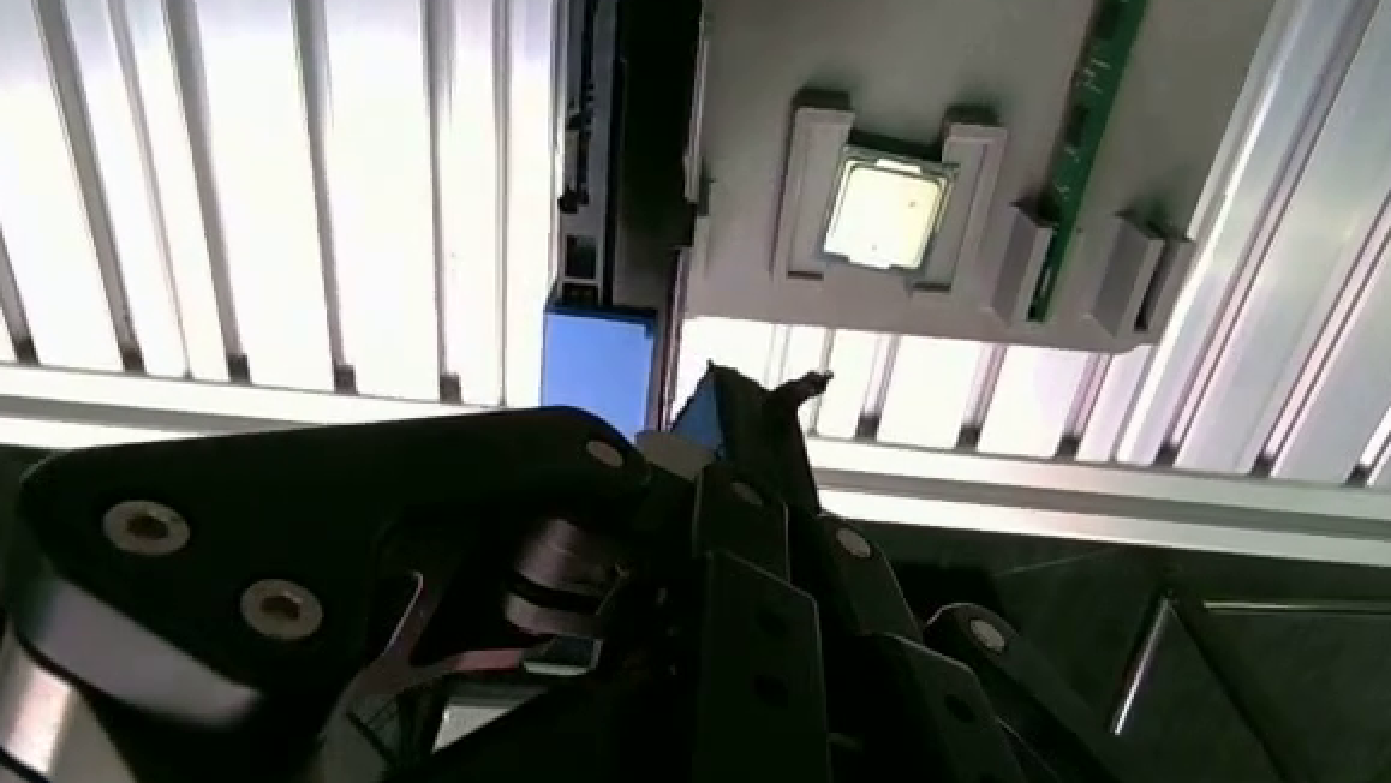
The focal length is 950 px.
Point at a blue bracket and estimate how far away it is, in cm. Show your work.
Location: (604, 359)
Opposite edges: (543, 368), (650, 380)
Size in the image = √((650 − 543)² + (380 − 368)²) = 108 px
True size ≈ 2.0 cm
Distance from the camera = focal length × true size / size in the image = 950 × 2.0 / 108 = 17.6 cm
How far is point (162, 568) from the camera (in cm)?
7.2
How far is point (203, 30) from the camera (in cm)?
29.0
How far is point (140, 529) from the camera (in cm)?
7.4
